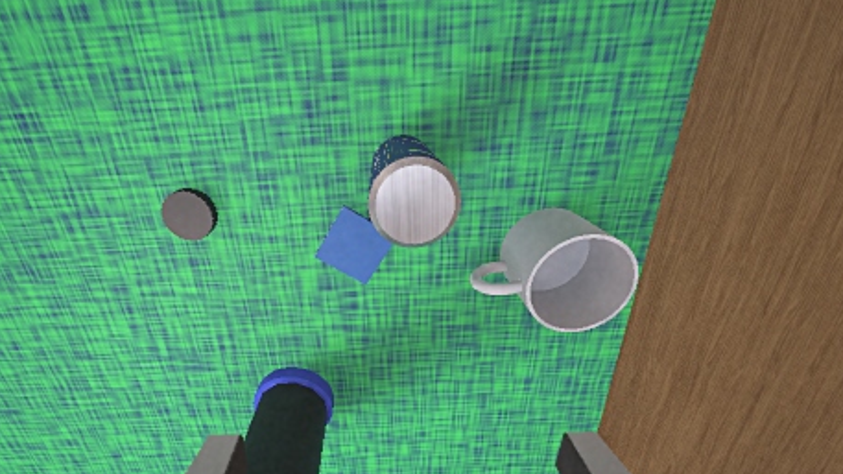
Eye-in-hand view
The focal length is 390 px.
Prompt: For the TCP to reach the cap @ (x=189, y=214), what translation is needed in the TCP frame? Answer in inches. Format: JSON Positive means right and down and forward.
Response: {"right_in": -6.7, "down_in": -0.3, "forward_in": 10.2}

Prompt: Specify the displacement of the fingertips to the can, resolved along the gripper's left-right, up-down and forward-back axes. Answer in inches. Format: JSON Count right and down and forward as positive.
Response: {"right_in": 0.6, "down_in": -2.0, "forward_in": 5.3}

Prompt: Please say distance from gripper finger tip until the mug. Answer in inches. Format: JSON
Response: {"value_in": 12.8}

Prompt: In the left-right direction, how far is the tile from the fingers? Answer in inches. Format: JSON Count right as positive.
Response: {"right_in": -1.0}

